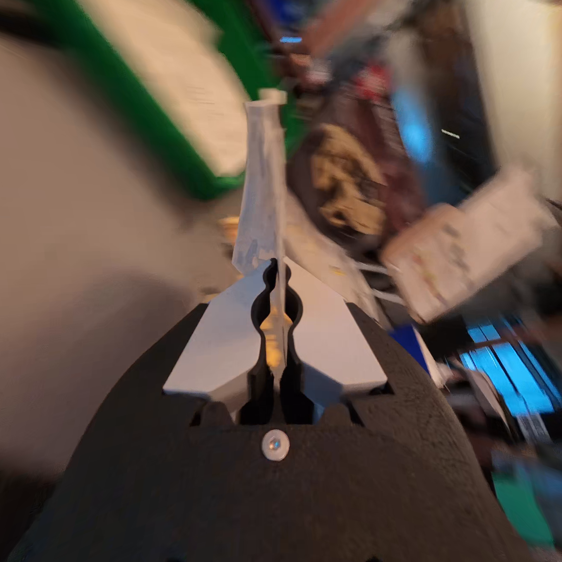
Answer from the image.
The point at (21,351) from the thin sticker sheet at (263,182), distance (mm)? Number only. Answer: 142
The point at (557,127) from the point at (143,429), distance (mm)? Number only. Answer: 5082
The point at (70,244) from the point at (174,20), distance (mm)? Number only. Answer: 311
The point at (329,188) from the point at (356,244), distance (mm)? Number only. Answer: 197
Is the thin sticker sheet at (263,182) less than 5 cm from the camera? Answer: no
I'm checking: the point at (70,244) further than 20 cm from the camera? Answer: no
